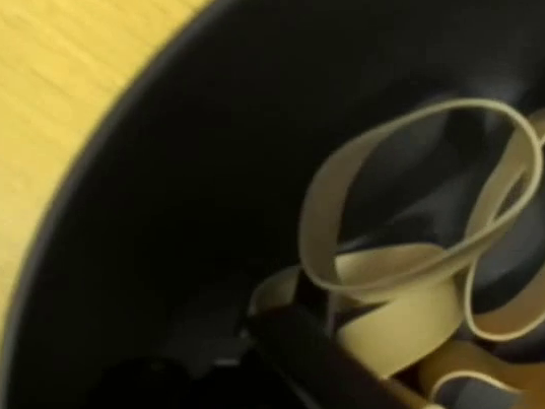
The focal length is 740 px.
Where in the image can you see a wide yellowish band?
[410, 332]

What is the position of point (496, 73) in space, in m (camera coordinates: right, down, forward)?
(0.046, -0.027, 0.150)

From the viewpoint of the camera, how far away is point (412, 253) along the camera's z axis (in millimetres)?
163

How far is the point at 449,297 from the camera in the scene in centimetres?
16.5

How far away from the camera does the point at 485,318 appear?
0.563ft

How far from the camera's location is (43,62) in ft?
0.492

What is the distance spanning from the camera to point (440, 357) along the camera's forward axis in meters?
0.172

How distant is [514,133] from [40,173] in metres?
0.099

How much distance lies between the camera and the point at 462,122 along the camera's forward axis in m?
0.154

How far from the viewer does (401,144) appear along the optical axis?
157mm

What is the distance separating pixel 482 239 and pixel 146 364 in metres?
0.075

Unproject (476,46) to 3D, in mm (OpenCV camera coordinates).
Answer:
(41, -32, 147)

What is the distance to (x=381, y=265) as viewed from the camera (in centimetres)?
16.3

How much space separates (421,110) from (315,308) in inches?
1.83
